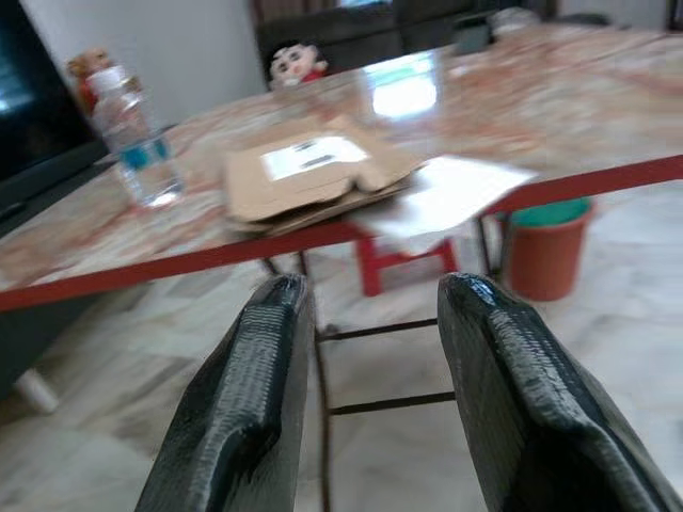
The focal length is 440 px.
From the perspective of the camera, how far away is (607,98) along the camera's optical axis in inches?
16.82

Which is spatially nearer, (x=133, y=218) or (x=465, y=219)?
(x=465, y=219)

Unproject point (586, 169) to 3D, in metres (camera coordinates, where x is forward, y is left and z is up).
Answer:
(0.308, -0.175, 0.065)

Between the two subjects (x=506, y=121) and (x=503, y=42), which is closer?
(x=506, y=121)

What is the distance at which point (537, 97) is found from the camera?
48.6cm

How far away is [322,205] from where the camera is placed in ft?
1.123

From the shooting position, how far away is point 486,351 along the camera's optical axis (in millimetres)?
69

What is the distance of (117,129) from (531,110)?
1.400 ft

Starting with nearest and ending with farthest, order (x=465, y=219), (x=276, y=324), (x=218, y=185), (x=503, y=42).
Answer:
(x=276, y=324) < (x=465, y=219) < (x=218, y=185) < (x=503, y=42)

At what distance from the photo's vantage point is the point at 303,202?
0.342 meters

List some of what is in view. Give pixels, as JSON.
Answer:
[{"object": "red stool", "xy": [399, 258]}]

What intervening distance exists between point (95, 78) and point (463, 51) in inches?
27.33

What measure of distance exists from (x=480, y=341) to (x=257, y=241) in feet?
0.942

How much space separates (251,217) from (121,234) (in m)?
0.181

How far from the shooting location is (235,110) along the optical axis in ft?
3.079

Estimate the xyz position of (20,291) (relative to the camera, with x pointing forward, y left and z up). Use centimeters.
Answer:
(38.9, 28.8, -2.8)

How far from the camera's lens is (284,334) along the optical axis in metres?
0.068

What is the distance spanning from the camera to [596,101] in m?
0.429
